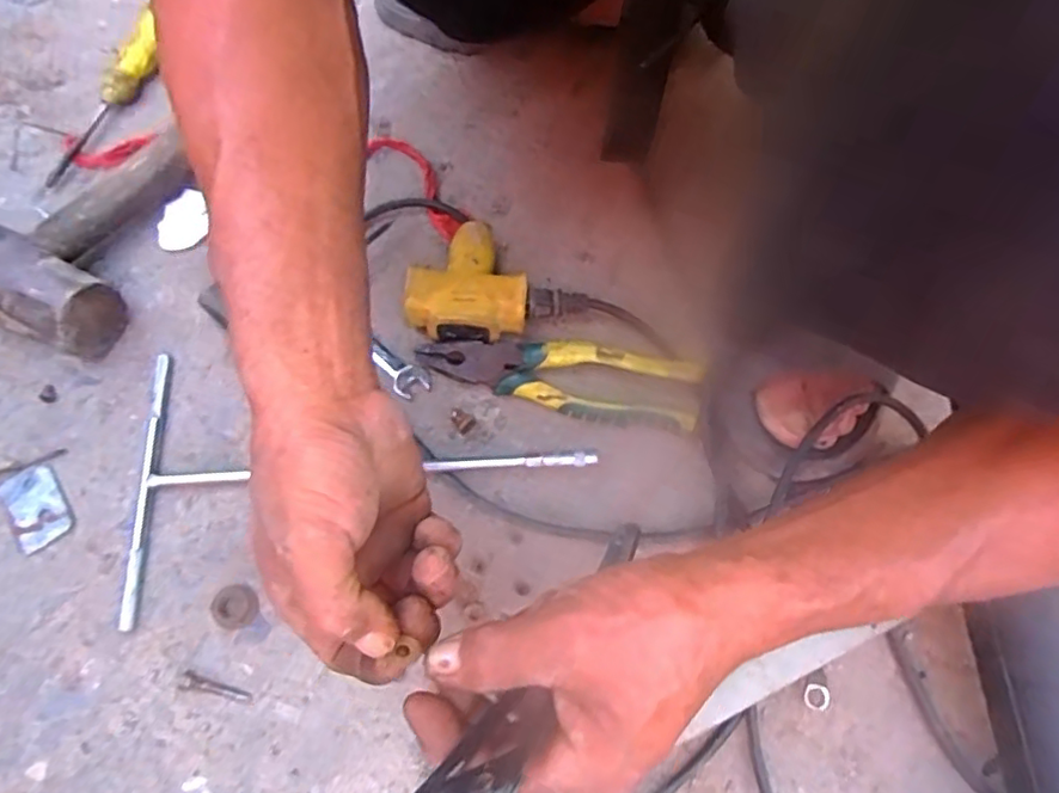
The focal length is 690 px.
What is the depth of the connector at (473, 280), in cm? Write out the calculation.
Opposite edges: (404, 283), (528, 283)
Physical size across the line of sight ≈ 8.8 cm
Size in pixels = 528 - 404 = 124 px
Depth = focal length × physical size / size in pixels = 690 × 8.8 / 124 = 49.0 cm
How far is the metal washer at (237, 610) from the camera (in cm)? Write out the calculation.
Opposite edges: (209, 608), (259, 607)
Physical size across the line of sight ≈ 3.0 cm
Size in pixels = √((259 - 209)² + (608 - 607)²) = 50 px
Depth = focal length × physical size / size in pixels = 690 × 3.0 / 50 = 41.4 cm
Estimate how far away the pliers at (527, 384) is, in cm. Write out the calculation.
Opposite edges: (416, 349), (698, 406)
Physical size across the line of sight ≈ 19.6 cm
Size in pixels = √((698 - 416)² + (406 - 349)²) = 288 px
Depth = focal length × physical size / size in pixels = 690 × 19.6 / 288 = 47.0 cm
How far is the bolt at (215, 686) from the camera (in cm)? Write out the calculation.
Opposite edges: (178, 679), (252, 694)
Physical size across the line of sight ≈ 4.3 cm
Size in pixels = √((252 - 178)² + (694 - 679)²) = 76 px
Depth = focal length × physical size / size in pixels = 690 × 4.3 / 76 = 39.0 cm
